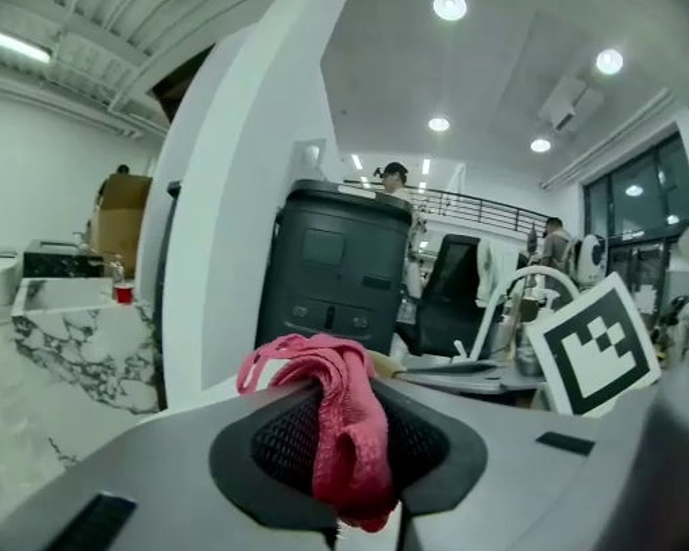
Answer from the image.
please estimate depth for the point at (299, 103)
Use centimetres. 62.4 centimetres
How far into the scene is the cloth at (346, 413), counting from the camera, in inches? 3.5 inches
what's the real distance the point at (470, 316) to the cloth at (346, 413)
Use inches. 43.5 inches
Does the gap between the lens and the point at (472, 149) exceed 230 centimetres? Yes
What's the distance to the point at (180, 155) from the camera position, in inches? 40.8 inches
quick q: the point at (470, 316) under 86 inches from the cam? Yes
